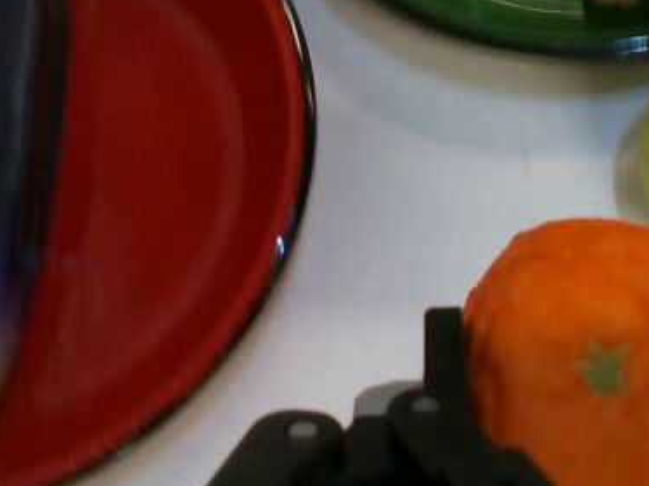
**Range to the point at (x=513, y=132)? Roughly is fine.**
36 cm

**Depth of the point at (x=94, y=97) from the viewer? Roughly is fine.**
39 cm

**does the point at (x=341, y=471) sit further than 10 cm away from the lens**
Yes

**What's the distance from my viewpoint to the point at (x=147, y=33)? Roughly is fine.**
39 cm

**For the log: distance between the point at (x=341, y=471) and the point at (x=513, y=132)? Roughly is fine.**
25 cm

**Given the point at (x=288, y=433) and the point at (x=265, y=268), return the one farther from the camera.**
The point at (x=265, y=268)

**The point at (x=189, y=255) is how far from the camera? Roughly is fine.**
37 cm

**dist the point at (x=288, y=433) to the point at (x=94, y=97)? Roughly is fine.**
28 cm

